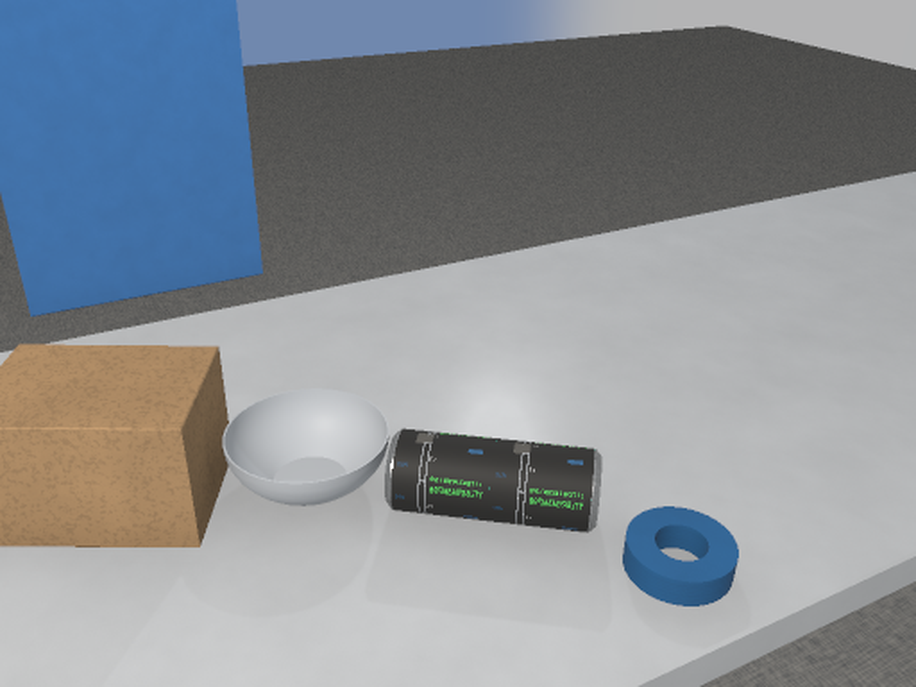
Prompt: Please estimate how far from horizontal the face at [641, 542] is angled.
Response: 0°.

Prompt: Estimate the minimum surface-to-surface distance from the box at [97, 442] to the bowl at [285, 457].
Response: 0.5 cm.

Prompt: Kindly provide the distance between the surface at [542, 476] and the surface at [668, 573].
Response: 9.2 cm.

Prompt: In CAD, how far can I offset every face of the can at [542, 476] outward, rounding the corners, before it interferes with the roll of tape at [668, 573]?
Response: 1.9 cm.

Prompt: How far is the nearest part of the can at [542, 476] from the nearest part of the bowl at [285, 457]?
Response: 0.5 cm.

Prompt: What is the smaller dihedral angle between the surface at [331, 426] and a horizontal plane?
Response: 48°.

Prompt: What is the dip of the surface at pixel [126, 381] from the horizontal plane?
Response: 0°.

